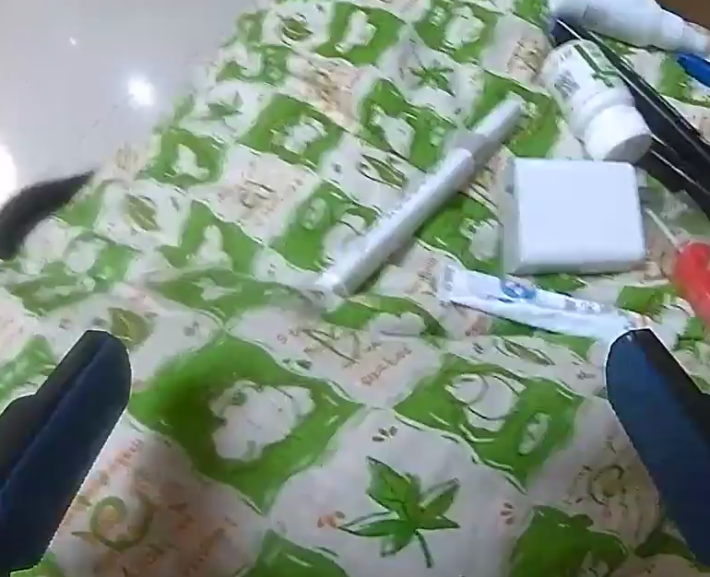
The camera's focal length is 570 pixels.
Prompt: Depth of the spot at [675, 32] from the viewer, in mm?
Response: approximately 254 mm

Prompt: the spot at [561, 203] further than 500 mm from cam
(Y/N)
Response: N

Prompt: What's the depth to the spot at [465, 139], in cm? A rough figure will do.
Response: approximately 25 cm

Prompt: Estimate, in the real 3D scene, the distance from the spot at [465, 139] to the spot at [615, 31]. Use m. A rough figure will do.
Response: approximately 0.11 m

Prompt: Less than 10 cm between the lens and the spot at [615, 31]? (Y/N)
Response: N

